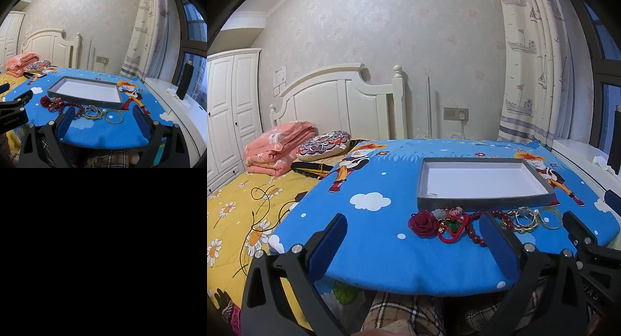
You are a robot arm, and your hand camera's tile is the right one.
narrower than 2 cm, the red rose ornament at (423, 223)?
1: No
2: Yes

1

